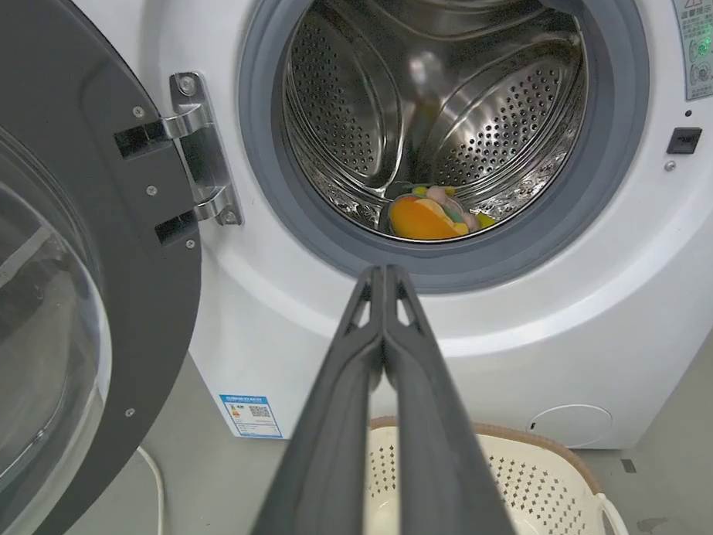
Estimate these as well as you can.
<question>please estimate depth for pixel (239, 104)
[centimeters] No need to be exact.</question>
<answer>Close to 32 cm.</answer>
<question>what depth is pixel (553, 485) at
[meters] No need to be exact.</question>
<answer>0.44 m, roughly.</answer>
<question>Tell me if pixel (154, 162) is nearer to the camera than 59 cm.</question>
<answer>yes</answer>
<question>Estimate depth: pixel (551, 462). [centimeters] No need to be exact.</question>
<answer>I'd say 43 cm.</answer>
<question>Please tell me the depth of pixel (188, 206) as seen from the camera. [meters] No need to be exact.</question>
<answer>About 0.33 m.</answer>
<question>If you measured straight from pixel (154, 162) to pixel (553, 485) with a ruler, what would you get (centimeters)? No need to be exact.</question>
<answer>Close to 54 cm.</answer>
